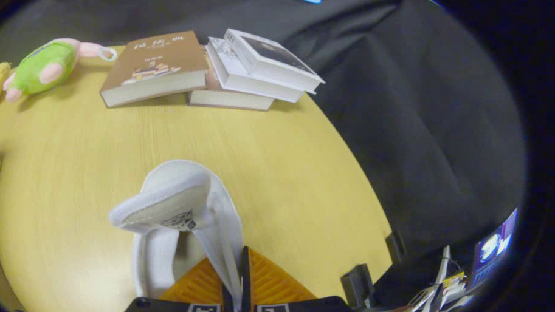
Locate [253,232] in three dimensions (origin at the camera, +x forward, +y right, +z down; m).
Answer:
(0.237, -0.028, 0.113)

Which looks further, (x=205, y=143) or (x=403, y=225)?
(x=403, y=225)

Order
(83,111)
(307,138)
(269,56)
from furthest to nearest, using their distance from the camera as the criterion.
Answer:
(307,138), (269,56), (83,111)

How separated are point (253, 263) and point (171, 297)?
61 millimetres

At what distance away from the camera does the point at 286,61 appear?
0.401 metres

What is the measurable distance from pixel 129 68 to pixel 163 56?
68mm

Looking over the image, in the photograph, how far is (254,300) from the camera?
0.068m

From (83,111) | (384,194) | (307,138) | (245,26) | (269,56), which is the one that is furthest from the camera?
(384,194)

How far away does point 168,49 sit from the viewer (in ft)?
0.999

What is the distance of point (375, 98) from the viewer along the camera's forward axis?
0.798m

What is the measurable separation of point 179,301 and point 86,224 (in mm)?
176

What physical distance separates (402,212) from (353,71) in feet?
2.535

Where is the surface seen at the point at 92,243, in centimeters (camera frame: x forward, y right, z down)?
(11.9, -19.0, 10.2)

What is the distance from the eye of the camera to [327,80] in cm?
98.0

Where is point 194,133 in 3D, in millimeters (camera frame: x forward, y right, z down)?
(291, -128, -42)

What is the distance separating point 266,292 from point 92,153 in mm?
274

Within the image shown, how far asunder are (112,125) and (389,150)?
0.880 metres

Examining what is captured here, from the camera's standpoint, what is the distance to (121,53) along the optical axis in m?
0.281

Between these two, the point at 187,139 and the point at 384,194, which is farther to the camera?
the point at 384,194

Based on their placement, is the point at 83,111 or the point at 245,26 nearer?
the point at 83,111

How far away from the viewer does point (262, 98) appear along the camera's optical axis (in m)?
0.396

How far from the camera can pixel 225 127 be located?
0.335m

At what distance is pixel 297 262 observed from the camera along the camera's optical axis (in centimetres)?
23.9
